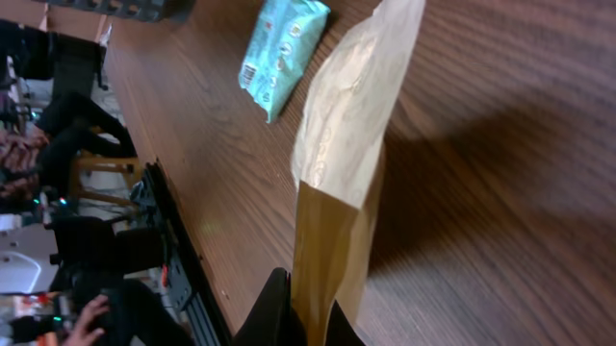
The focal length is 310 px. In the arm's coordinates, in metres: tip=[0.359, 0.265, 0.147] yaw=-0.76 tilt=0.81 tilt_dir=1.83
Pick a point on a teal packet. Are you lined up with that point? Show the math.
Teal packet: pixel (292, 19)
Going straight down, the gripper lands at: (459, 216)
Gap right in the image ≈ -0.131 m
Gap up in the image ≈ 0.161 m
Image right, in the arm's axes = (cos(yaw), sin(yaw)) = (cos(-0.76), sin(-0.76)) = (0.725, -0.689)
Image up, in the arm's axes = (-sin(yaw), cos(yaw)) = (0.689, 0.725)
Move = gap right * image right + gap up * image up = -0.131 * (0.725, -0.689) + 0.161 * (0.689, 0.725) = (0.016, 0.207) m
New position = tip + move = (0.359, 0.265) + (0.016, 0.207) = (0.375, 0.472) m
Length of the move = sqrt(0.016^2 + 0.207^2) = 0.208 m
Lined up (within 0.02 m)? 0.208 >= 0.02, so no
